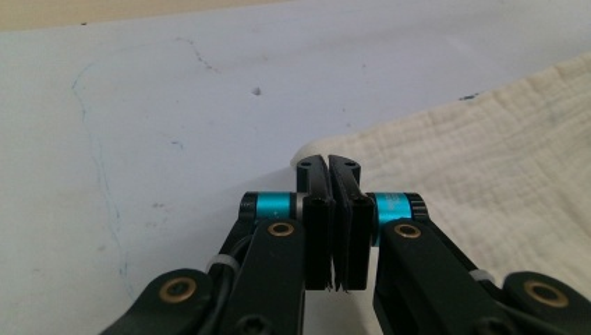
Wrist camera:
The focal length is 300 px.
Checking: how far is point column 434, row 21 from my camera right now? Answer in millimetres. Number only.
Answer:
276
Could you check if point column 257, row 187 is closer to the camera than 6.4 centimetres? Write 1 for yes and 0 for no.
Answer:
0
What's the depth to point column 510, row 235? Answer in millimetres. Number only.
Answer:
153
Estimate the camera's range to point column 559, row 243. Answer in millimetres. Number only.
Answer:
157
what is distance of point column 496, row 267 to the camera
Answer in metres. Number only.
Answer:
0.133
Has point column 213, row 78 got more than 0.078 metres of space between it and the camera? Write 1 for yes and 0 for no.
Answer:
1
